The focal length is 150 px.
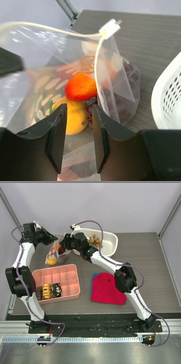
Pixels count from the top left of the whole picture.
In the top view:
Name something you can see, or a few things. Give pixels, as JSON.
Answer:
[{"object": "yellow-orange fruit", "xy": [74, 118]}]

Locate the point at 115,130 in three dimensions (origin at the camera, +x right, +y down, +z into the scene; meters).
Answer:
(0.014, 0.022, 0.083)

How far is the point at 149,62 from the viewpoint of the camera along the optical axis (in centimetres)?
31.9

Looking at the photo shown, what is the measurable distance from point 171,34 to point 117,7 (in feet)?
0.558

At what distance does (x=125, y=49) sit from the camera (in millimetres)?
361

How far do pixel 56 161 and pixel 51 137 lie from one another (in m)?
0.024

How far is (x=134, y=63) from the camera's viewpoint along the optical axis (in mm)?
335

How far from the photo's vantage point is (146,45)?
1.110 ft

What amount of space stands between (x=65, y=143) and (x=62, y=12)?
45.5cm

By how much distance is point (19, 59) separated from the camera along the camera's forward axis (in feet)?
0.375

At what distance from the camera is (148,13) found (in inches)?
14.53

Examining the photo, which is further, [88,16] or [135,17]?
[88,16]

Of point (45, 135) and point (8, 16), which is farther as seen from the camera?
point (8, 16)

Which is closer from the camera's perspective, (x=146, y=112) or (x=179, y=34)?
(x=146, y=112)

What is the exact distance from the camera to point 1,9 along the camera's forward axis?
1.298 ft

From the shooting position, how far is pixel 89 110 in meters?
0.266

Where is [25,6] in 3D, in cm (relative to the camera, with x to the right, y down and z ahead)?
(-19.9, -25.6, 43.7)

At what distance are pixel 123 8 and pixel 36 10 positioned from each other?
10.80 inches
